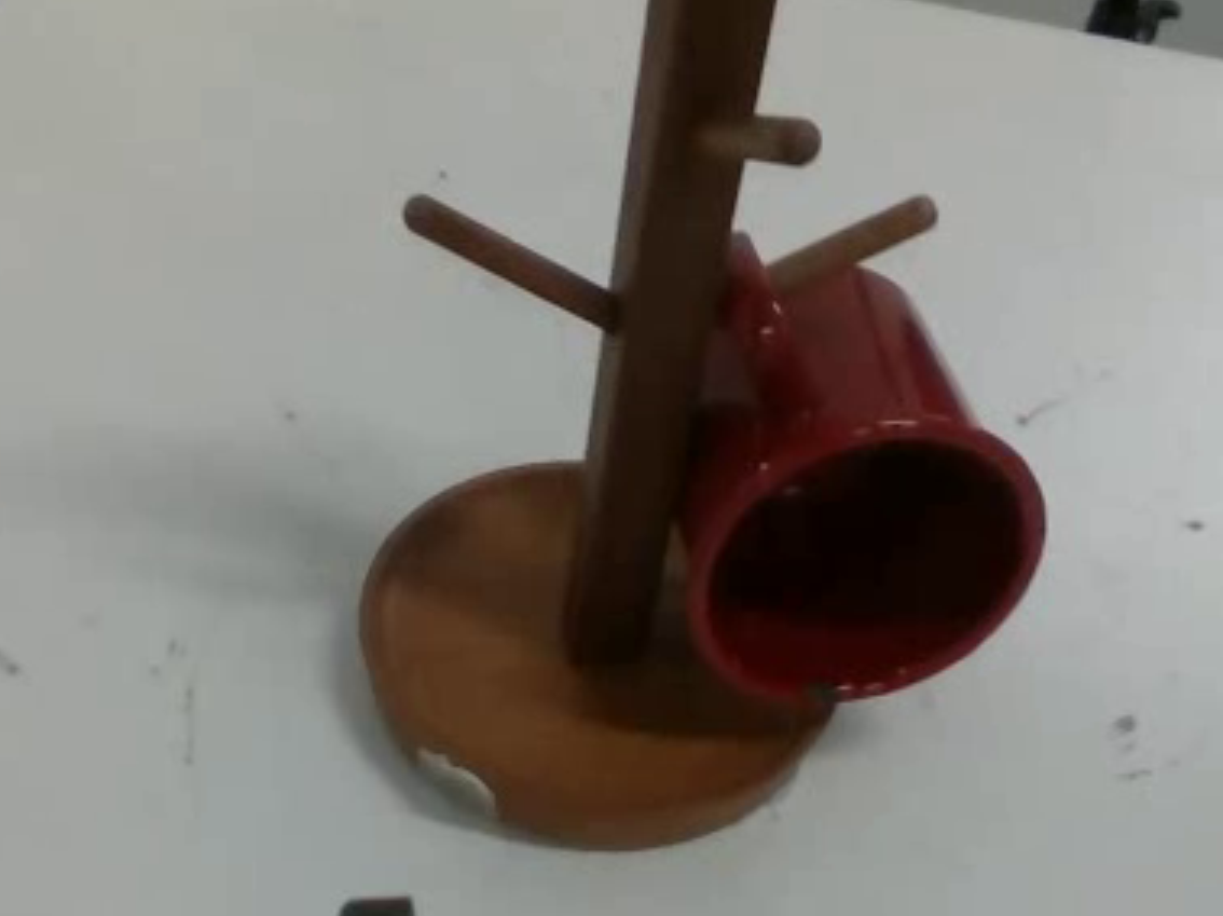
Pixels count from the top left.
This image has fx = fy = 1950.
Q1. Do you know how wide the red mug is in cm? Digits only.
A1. 9.4

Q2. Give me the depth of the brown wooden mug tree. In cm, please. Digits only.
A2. 58.7

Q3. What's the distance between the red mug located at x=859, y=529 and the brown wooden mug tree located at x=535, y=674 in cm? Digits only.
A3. 10.7

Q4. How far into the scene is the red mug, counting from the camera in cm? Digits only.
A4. 59.1

